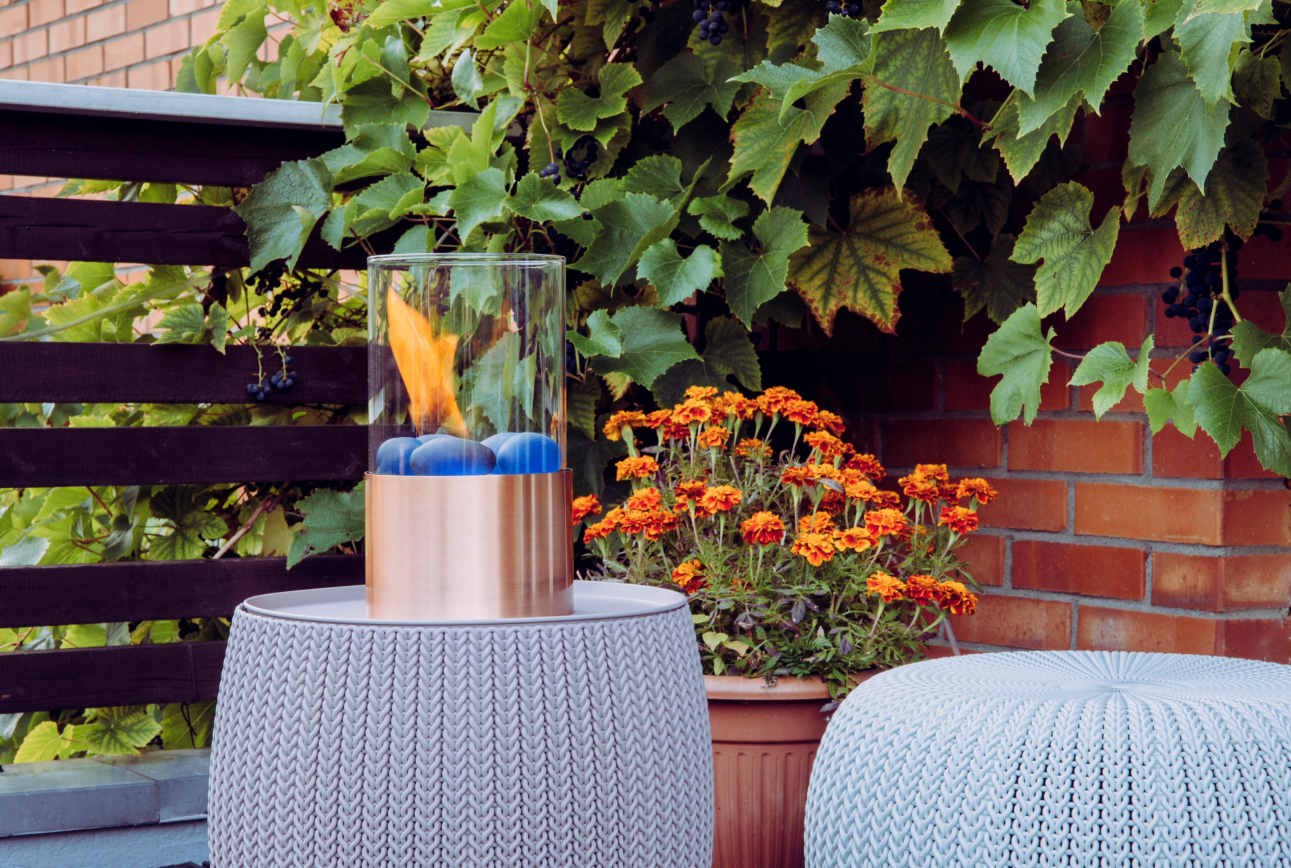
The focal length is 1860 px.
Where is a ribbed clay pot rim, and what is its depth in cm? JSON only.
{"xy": [773, 692], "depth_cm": 189.3}
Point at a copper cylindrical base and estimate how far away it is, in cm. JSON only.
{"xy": [469, 545], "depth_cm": 148.3}
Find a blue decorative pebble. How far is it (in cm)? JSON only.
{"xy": [452, 459], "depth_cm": 152.5}
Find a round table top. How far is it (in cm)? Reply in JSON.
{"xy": [355, 605], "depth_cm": 161.9}
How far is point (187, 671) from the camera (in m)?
2.221
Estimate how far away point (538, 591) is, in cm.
151.0
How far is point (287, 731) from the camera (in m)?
1.396
